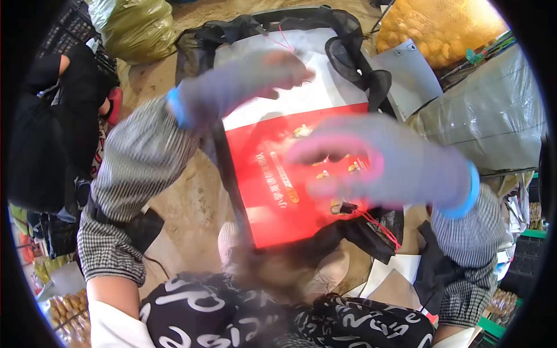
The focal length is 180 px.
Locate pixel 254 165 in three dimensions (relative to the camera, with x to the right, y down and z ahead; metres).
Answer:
(-0.039, -0.017, 0.257)

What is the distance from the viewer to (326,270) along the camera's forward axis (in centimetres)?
48.3

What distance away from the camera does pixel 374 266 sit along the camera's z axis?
0.527m

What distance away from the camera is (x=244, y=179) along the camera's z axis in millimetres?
237

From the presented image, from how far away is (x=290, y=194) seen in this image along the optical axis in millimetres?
234

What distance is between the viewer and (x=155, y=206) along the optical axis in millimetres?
542

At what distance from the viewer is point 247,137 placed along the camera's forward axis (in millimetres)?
280

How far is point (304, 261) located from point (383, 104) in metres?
0.456

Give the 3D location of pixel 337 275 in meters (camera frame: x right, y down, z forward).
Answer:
(0.180, 0.318, 0.497)

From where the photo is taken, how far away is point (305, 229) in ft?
0.688

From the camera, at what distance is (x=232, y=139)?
0.906 ft

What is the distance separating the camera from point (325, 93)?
0.312m

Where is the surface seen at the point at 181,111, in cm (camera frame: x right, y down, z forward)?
(-8.7, -5.7, 12.9)
